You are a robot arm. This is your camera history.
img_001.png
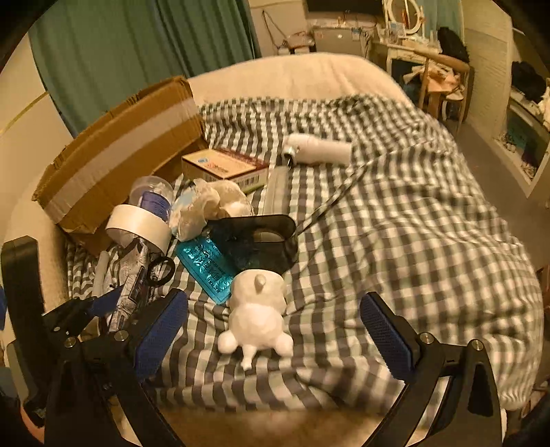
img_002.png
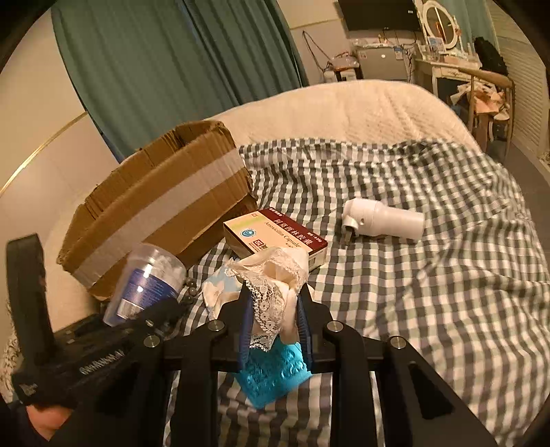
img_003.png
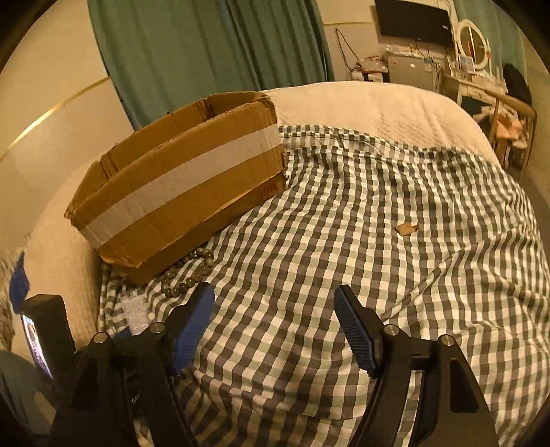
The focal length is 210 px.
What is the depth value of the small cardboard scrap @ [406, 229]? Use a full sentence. Relative to the camera, the small cardboard scrap @ [406, 229] sits at a depth of 0.227 metres.
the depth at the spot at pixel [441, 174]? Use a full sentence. From the look of it, the spot at pixel [441, 174] is 0.244 metres from the camera.
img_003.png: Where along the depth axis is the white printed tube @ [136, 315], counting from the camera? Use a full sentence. The white printed tube @ [136, 315] appears at a camera distance of 0.205 metres.
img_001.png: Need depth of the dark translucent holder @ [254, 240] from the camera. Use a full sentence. The dark translucent holder @ [254, 240] appears at a camera distance of 0.176 metres.
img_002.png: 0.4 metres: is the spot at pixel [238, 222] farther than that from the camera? No
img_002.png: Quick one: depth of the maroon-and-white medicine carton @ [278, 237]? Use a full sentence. Looking through the camera, the maroon-and-white medicine carton @ [278, 237] is about 0.225 metres away.
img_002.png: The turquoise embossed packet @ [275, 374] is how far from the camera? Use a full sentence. From the lens, the turquoise embossed packet @ [275, 374] is about 0.155 metres away.
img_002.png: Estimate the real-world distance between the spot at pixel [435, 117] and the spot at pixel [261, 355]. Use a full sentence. The distance of the spot at pixel [435, 117] from the spot at pixel [261, 355] is about 0.450 metres.
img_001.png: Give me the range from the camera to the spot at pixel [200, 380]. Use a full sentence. The spot at pixel [200, 380] sits 0.134 metres from the camera.
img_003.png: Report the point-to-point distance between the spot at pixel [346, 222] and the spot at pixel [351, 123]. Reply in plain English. Straight-line distance, the spot at pixel [346, 222] to the spot at pixel [351, 123]: 0.232 metres.
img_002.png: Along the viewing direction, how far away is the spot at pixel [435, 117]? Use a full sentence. From where the picture was taken, the spot at pixel [435, 117] is about 0.259 metres away.
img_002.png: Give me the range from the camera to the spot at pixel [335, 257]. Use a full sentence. The distance from the camera to the spot at pixel [335, 257] is 0.231 metres.
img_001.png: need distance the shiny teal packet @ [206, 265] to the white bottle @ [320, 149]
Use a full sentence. The direct distance between the shiny teal packet @ [206, 265] and the white bottle @ [320, 149] works out to 0.205 metres.
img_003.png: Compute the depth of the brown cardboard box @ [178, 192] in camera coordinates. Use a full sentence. Along the camera's viewing axis, the brown cardboard box @ [178, 192] is 0.210 metres out.
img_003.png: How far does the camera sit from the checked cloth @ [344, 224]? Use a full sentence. Seen from the camera, the checked cloth @ [344, 224] lies at a depth of 0.249 metres.
